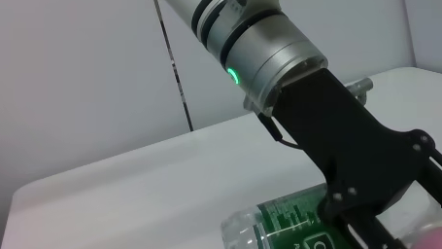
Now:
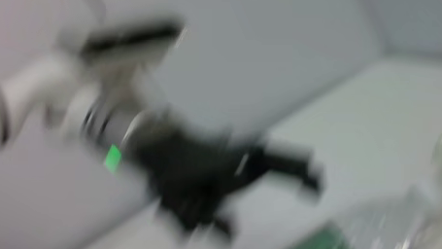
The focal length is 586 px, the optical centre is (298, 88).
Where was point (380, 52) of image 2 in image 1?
[399, 63]
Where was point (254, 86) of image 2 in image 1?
hidden
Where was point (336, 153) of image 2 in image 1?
hidden
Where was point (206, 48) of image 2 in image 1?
hidden
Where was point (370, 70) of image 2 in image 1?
[385, 77]
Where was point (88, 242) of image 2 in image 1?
[47, 172]
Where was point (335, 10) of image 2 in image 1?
[365, 6]
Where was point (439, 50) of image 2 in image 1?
out of view
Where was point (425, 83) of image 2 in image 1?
out of view
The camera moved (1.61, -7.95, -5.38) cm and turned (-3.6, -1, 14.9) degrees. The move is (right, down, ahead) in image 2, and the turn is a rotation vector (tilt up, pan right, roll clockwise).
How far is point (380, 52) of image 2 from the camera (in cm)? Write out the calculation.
In image 1: (399, 63)
Lens distortion: small
With the camera's turn undone = (399, 63) rotated by (3.6, 1, -14.9) degrees = (395, -1)
Disparity in y = -1 − 52 = -53 px
Pixels from centre = -1 − 88 = -89 px
Depth = (focal length × move down − pixels from centre × move ahead) ÷ disparity = (586 × (-7.95) − (-89) × (-5.38)) ÷ (-53) = (-4658.7 − 478.82) ÷ (-53) = -5137.52 ÷ (-53) = 96.9 cm
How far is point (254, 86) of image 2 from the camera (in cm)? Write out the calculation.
In image 1: hidden, so can't triangulate
Depth ≈ 93.0 cm
